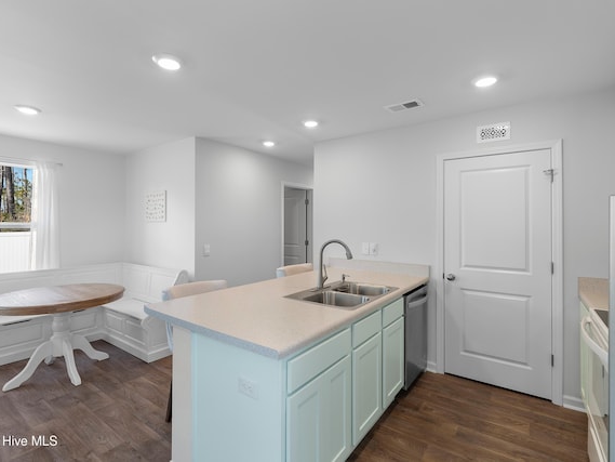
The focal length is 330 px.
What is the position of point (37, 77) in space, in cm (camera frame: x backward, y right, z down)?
(-224, -184, -105)

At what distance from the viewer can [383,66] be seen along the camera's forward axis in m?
2.10

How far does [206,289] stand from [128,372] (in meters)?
1.46

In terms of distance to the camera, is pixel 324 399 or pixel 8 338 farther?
pixel 8 338

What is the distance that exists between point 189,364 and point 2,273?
339 cm

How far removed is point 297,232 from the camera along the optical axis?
5.83 meters

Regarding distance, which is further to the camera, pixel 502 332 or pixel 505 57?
pixel 502 332

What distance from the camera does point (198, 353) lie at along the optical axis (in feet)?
5.39

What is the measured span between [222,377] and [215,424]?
9.7 inches

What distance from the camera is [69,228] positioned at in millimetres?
4150

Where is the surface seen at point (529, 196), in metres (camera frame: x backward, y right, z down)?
(-2.65, 1.76, -0.28)

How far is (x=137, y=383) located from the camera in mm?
2913

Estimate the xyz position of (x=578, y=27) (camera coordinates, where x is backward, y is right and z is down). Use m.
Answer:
(-1.69, 1.38, -1.03)

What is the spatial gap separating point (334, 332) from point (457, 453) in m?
1.19

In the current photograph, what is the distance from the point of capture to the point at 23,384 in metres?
2.87

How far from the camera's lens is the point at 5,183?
377 cm

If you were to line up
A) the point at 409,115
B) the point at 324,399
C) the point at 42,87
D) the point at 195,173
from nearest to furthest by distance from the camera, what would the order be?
the point at 324,399 < the point at 42,87 < the point at 409,115 < the point at 195,173

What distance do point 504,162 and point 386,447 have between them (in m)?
2.32

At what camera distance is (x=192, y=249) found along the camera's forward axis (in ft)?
12.3

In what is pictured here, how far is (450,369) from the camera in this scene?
9.93 feet

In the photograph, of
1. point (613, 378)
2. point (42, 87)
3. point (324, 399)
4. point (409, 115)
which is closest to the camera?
point (613, 378)

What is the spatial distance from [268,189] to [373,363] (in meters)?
3.17

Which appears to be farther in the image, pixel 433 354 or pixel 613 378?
pixel 433 354
